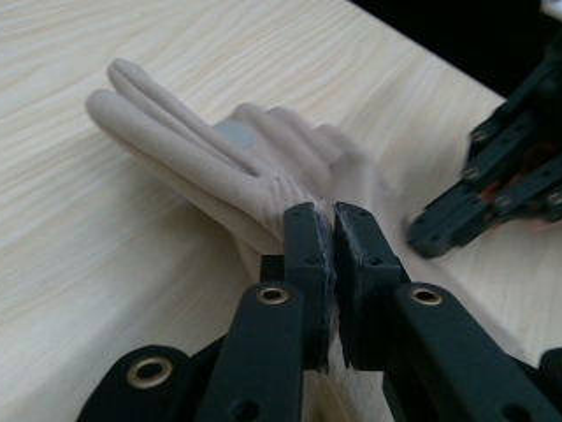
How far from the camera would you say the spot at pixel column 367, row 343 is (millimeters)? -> 79
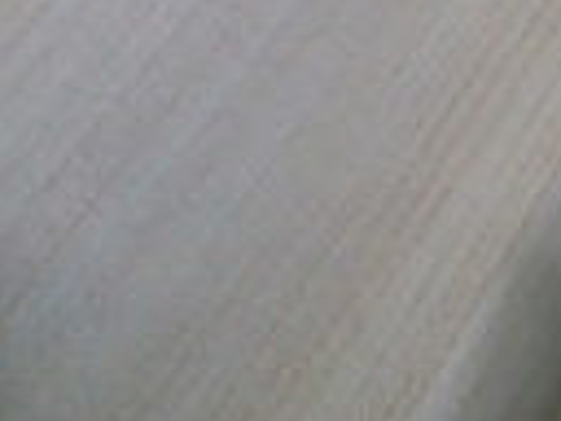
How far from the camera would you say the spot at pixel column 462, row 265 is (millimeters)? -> 112
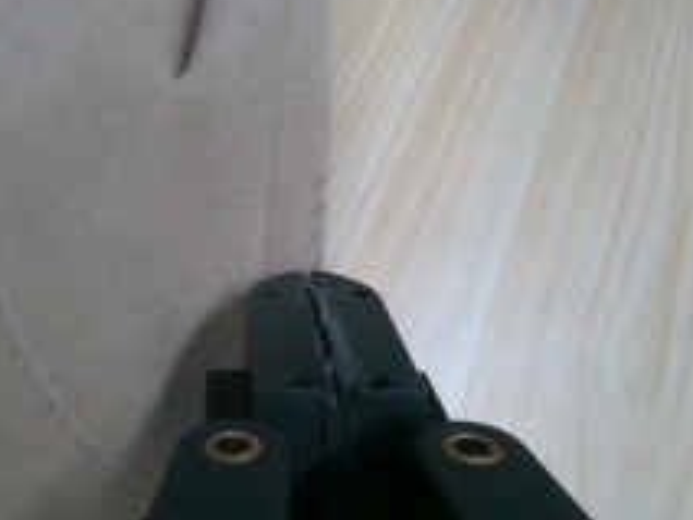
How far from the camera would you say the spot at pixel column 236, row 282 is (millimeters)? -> 116
